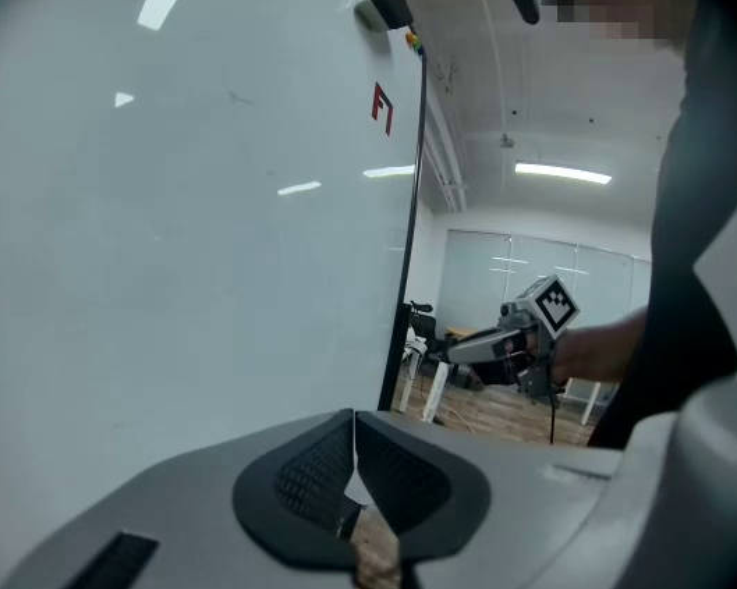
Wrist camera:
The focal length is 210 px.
1. What is the depth value of pixel (173, 340) in centimetres? Digits only.
8.0
2. Seen from the camera, which is farther off, pixel (475, 216) or pixel (337, 201)?
pixel (475, 216)
3. Is pixel (328, 261) further back in the scene than pixel (456, 322)? (Y/N)
N
4. Guess how far pixel (460, 240) is from the lens. Use centimetres. Digits only.
348.3
5. Along the viewing direction, how far away is pixel (194, 398) in centimetres? Digits only.
8.9
